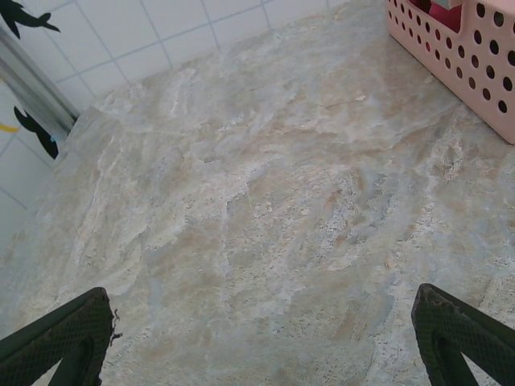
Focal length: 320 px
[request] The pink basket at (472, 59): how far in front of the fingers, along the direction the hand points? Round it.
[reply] The fingertips would draw level with the pink basket at (472, 59) after a forward move of 0.14 m.
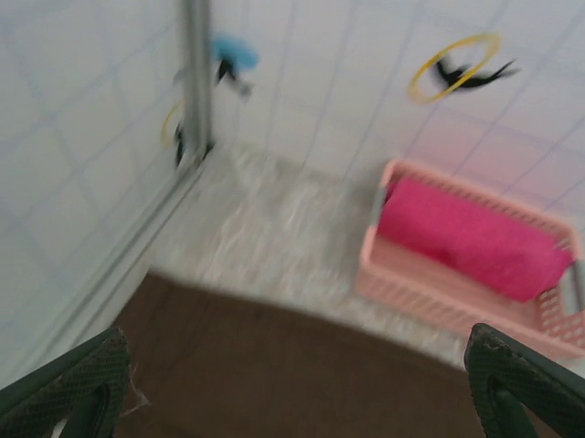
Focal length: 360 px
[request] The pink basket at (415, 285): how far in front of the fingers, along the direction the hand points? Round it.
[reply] The fingertips would draw level with the pink basket at (415, 285) after a forward move of 0.28 m.
